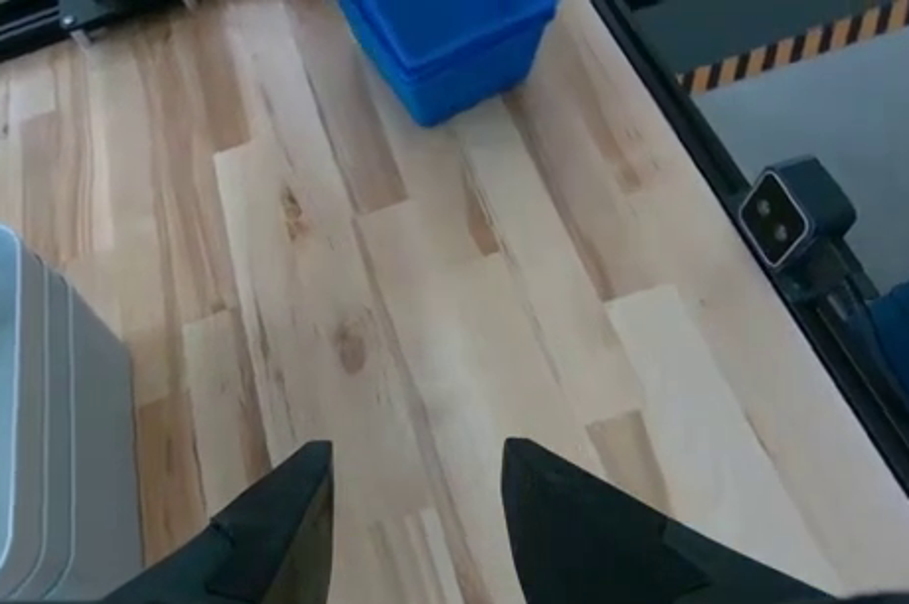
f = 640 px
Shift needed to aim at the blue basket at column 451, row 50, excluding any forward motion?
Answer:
Right: 4.2 centimetres / up: 10.2 centimetres
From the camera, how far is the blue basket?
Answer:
40.0 centimetres
